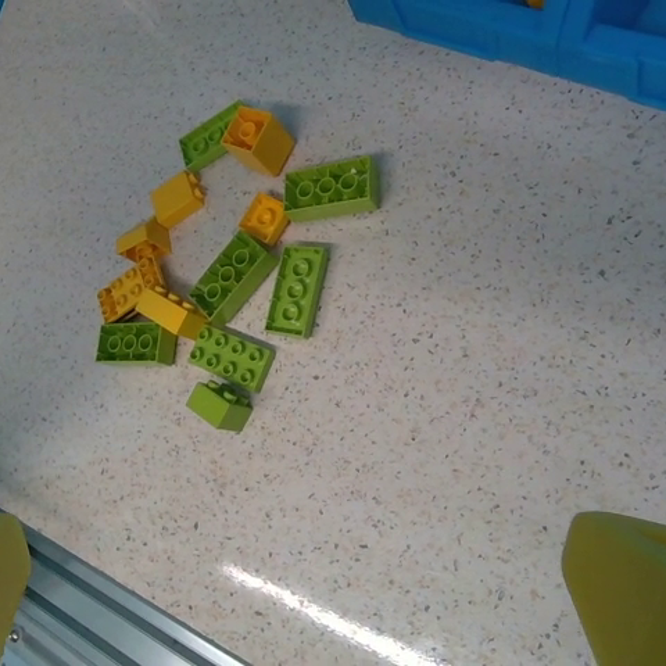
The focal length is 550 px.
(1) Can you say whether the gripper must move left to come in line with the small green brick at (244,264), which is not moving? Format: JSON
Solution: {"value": true}
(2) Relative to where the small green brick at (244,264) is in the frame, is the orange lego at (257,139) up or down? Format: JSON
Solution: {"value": "up"}
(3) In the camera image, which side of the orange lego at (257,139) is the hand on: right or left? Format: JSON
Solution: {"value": "right"}
